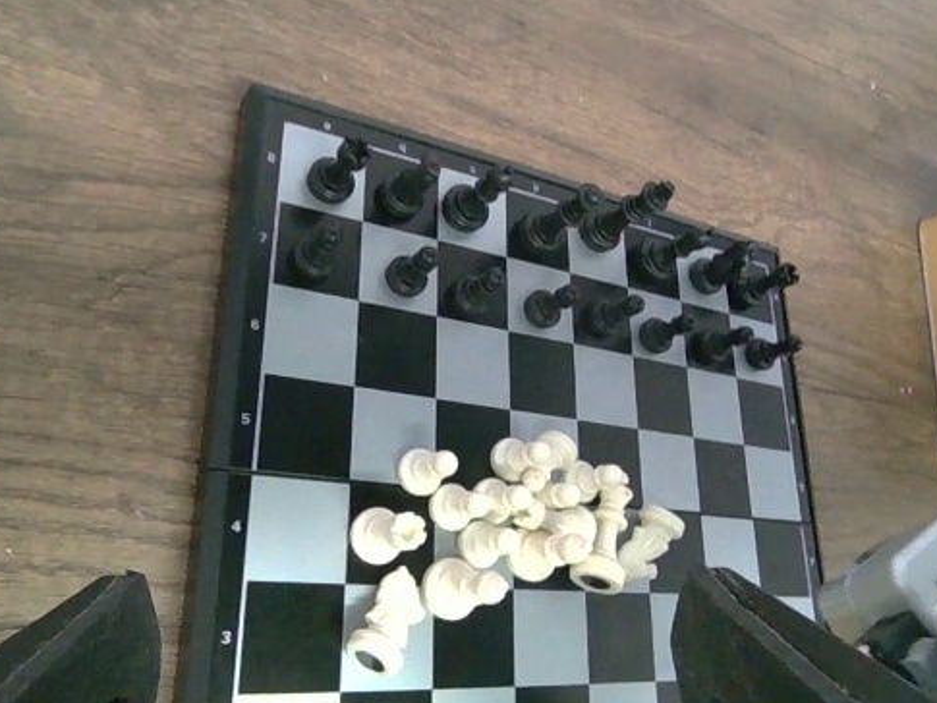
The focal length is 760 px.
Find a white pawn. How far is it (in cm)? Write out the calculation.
Location: (381, 532)
Edges: (388, 508), (388, 562)
Size in the image = 562 - 508 = 54 px
True size ≈ 1.7 cm
Depth = focal length * true size / size in the image = 760 * 1.7 / 54 = 23.9 cm
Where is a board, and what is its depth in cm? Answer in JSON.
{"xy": [541, 696], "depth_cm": 25.9}
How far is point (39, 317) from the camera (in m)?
0.236
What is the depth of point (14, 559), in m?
0.214
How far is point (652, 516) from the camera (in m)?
0.287
